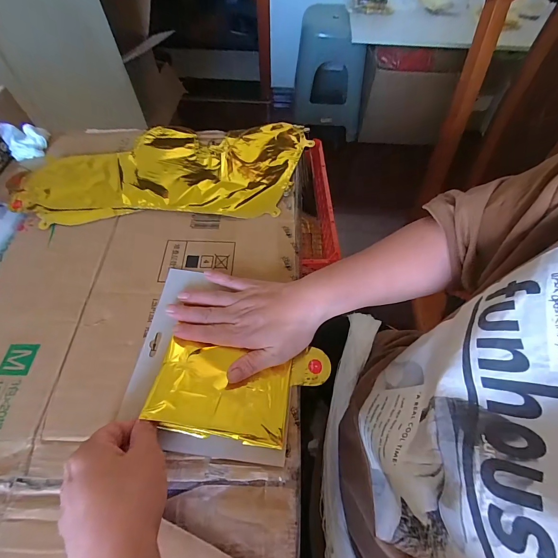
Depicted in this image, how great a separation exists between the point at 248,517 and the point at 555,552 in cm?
21.2

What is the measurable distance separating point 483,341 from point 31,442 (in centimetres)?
39.4

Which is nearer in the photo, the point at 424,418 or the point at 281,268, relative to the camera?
the point at 424,418

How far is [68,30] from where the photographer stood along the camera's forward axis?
3.359 feet

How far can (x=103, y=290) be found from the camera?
1.213 feet

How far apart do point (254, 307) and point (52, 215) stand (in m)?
0.33

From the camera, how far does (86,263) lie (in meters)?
0.39

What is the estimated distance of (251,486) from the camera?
0.902 feet

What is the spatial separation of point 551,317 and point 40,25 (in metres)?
1.52

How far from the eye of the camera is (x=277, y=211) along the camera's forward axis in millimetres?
442

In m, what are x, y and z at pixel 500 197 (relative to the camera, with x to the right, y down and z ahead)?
(0.204, -0.075, 0.283)

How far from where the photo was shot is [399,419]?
0.30 meters

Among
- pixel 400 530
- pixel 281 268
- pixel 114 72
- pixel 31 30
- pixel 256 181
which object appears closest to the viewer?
pixel 400 530

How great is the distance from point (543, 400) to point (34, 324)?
46.1cm

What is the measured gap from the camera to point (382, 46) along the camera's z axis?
1437 mm

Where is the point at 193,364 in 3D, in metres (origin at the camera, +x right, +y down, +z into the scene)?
(-0.089, 0.088, 0.318)

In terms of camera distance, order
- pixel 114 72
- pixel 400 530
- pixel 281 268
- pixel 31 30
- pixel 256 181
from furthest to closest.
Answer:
pixel 114 72, pixel 31 30, pixel 256 181, pixel 281 268, pixel 400 530

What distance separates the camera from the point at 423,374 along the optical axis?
1.005 feet

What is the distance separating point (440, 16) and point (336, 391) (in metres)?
2.01

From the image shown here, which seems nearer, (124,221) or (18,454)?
(18,454)

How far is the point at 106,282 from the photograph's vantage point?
1.235 feet

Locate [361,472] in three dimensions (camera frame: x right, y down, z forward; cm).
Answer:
(9.6, 22.5, 35.7)

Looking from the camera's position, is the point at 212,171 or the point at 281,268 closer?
the point at 281,268
